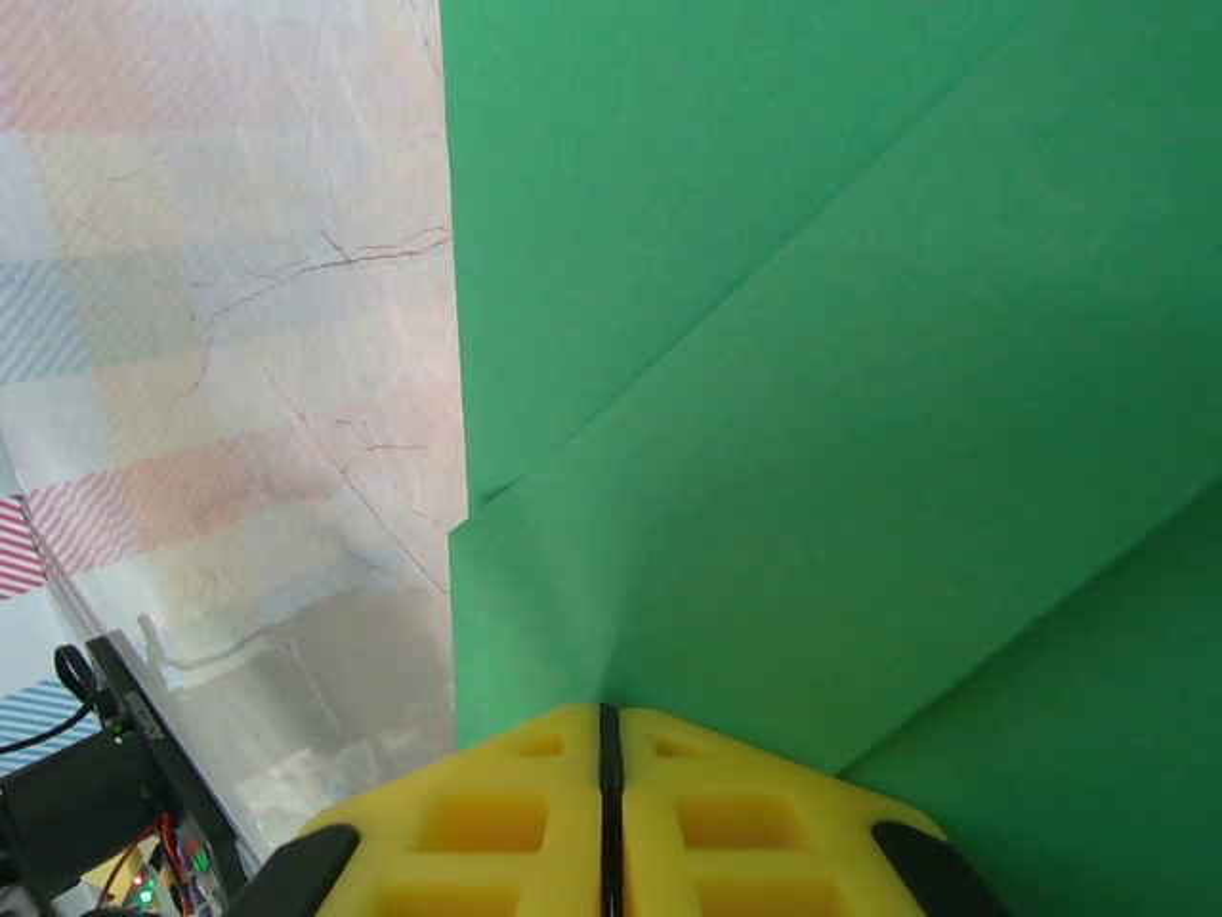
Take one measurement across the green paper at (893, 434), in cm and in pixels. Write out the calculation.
Real size ≈ 3.3 cm
Endpoints: (754, 277), (1048, 609)
Size in pixels = √((1048 - 754)² + (609 - 277)²) = 443 px
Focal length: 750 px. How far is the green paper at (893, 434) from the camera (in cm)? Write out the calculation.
Distance = focal length × real size / size in pixels = 750 × 3.3 / 443 = 5.6 cm
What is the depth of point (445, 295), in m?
0.09
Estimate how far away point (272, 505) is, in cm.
16.2
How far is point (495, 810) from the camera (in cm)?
6.9
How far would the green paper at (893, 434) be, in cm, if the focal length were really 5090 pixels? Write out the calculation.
Distance = focal length × real size / size in pixels = 5090 × 3.3 / 443 = 37.9 cm
